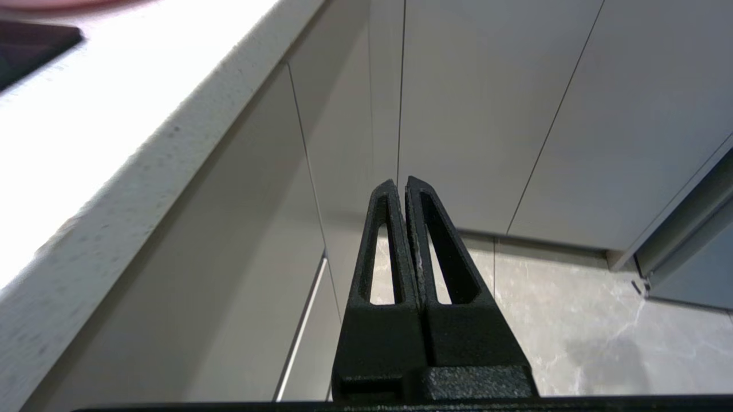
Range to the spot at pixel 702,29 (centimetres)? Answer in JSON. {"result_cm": 57.2}
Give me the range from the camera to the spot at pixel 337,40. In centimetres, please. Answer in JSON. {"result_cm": 48.8}
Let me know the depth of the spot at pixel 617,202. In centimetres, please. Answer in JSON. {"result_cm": 85.6}
